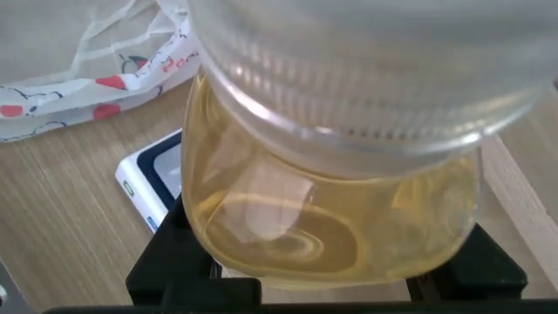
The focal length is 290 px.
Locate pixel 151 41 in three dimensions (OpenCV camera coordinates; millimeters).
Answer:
(-166, -149, 371)

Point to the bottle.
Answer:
(331,201)

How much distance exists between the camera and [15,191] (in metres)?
0.258

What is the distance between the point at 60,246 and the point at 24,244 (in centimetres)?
2.6

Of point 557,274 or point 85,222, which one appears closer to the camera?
point 557,274

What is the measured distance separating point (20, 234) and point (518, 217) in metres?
0.415

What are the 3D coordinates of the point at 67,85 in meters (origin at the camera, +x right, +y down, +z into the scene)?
(-0.198, -0.066, 0.266)

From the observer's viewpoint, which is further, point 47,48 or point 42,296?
point 47,48

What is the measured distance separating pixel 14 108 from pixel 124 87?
0.304 feet

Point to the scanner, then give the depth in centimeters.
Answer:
(157,178), 27.3 centimeters

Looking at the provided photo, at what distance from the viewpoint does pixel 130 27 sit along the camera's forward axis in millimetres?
363

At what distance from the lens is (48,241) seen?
0.848 ft

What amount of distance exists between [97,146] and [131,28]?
6.47 inches

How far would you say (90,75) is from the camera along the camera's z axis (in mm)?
319

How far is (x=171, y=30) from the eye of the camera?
0.385m

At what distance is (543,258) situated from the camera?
216 mm

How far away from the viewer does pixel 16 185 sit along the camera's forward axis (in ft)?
0.852

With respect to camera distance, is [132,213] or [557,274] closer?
[557,274]

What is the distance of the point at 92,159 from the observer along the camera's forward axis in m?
0.298

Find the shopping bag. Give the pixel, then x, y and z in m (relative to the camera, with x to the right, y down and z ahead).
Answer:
(96, 52), at (-0.213, -0.120, 0.332)
